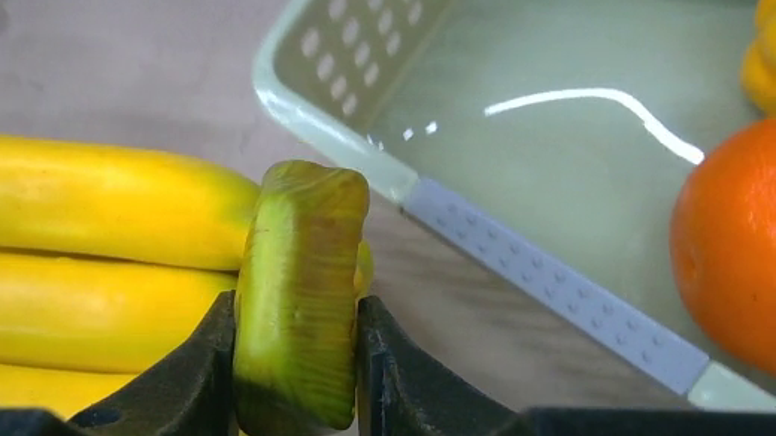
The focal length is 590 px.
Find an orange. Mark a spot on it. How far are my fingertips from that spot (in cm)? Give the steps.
Where the fingertips would meet: pixel (303, 309), depth: about 15.0 cm
Orange: pixel (724, 209), depth: about 15.5 cm
Forward = object depth - fingertip depth = 15.5 - 15.0 = 0.5 cm
Right of the fingertips: about 11.3 cm
Down from the fingertips: about -2.6 cm
Total distance = sqrt(forward^2 + right^2 + down^2) = sqrt(0.5^2 + 11.3^2 + (-2.6)^2) = 11.6 cm
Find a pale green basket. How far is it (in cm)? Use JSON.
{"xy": [336, 55], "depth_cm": 19.8}
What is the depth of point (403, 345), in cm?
10.8
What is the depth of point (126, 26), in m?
0.298
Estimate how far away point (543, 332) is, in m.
0.216
